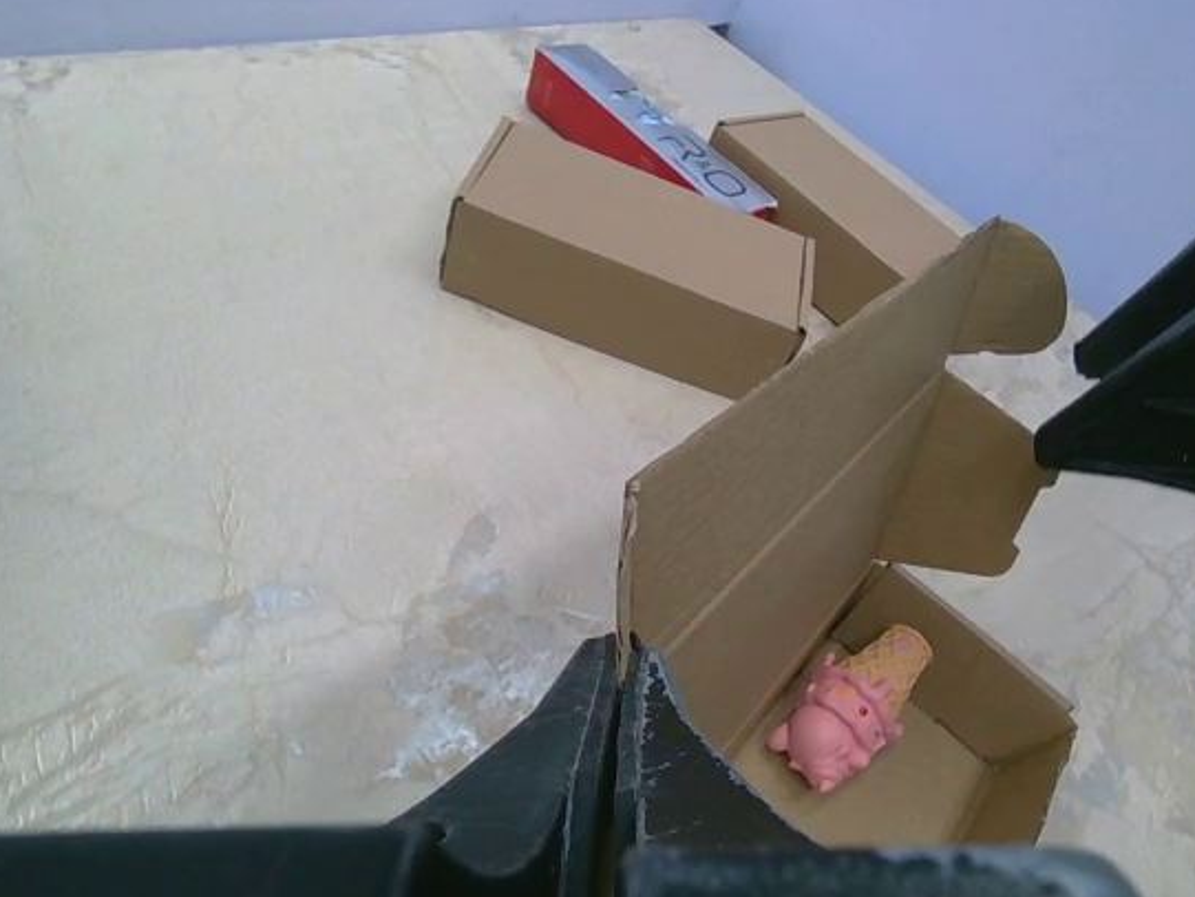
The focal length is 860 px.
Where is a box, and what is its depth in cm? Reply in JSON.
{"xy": [601, 255], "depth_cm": 41.1}
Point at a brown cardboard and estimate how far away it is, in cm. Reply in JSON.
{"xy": [875, 237], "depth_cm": 51.3}
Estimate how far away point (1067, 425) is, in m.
0.250
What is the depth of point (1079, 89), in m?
0.652
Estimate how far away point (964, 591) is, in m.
0.425
